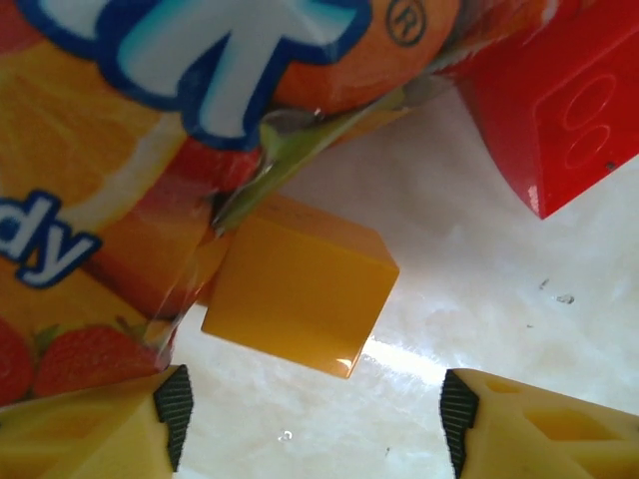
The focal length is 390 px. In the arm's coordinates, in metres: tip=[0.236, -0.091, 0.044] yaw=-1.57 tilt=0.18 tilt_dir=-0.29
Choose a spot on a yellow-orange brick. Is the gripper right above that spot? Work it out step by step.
Yellow-orange brick: pixel (294, 295)
Where the gripper would land: (315, 378)
Offset right in the image ≈ -0.005 m
Offset up in the image ≈ 0.022 m
Image right, in the arm's axes = (cos(yaw), sin(yaw)) = (cos(-1.57), sin(-1.57)) = (0.001, -1.000)
Image up, in the arm's axes = (-sin(yaw), cos(yaw)) = (1.000, 0.001)
Move = offset right × image right + offset up × image up = -0.005 × (0.001, -1.000) + 0.022 × (1.000, 0.001) = (0.022, 0.005) m
New position = tip + move = (0.236, -0.091) + (0.022, 0.005) = (0.258, -0.086) m
Length of the move = √(0.022² + 0.005²) = 0.023 m
Lined up (within 0.02 m)? 0.023 ≥ 0.02, so no
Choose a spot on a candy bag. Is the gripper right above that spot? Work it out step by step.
Candy bag: pixel (109, 150)
Where the gripper would land: (315, 378)
Offset right in the image ≈ -0.027 m
Offset up in the image ≈ 0.056 m
Image right, in the arm's axes = (cos(yaw), sin(yaw)) = (cos(-1.57), sin(-1.57)) = (0.001, -1.000)
Image up, in the arm's axes = (-sin(yaw), cos(yaw)) = (1.000, 0.001)
Move = offset right × image right + offset up × image up = -0.027 × (0.001, -1.000) + 0.056 × (1.000, 0.001) = (0.056, 0.027) m
New position = tip + move = (0.236, -0.091) + (0.056, 0.027) = (0.292, -0.064) m
Length of the move = √(0.056² + 0.027²) = 0.062 m
Lined up (within 0.02 m)? 0.062 ≥ 0.02, so no
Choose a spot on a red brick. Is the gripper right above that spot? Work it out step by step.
Red brick: pixel (560, 109)
Where the gripper would land: (315, 378)
Offset right in the image ≈ 0.052 m
Offset up in the image ≈ 0.063 m
Image right, in the arm's axes = (cos(yaw), sin(yaw)) = (cos(-1.57), sin(-1.57)) = (0.001, -1.000)
Image up, in the arm's axes = (-sin(yaw), cos(yaw)) = (1.000, 0.001)
Move = offset right × image right + offset up × image up = 0.052 × (0.001, -1.000) + 0.063 × (1.000, 0.001) = (0.063, -0.052) m
New position = tip + move = (0.236, -0.091) + (0.063, -0.052) = (0.299, -0.143) m
Length of the move = √(0.063² + (-0.052)²) = 0.082 m
Lined up (within 0.02 m)? 0.082 ≥ 0.02, so no
